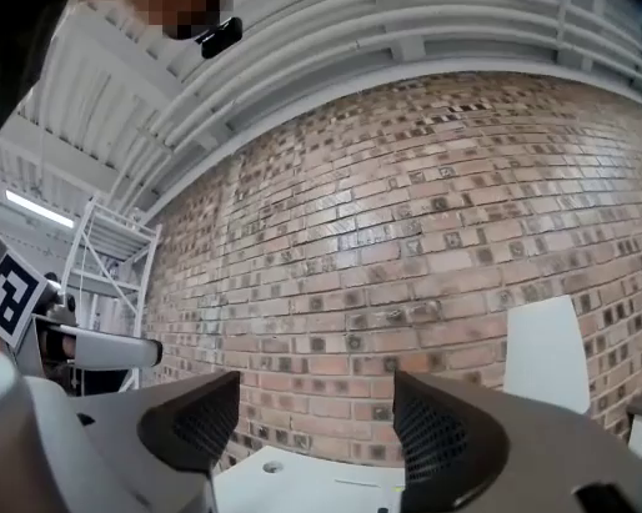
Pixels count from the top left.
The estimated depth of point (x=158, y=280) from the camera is 109 cm.
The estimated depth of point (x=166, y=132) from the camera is 116 cm.
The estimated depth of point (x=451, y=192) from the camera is 50 cm.
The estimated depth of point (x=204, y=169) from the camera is 136 cm.
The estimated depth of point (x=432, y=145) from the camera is 59 cm.
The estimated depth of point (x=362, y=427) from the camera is 36 cm.
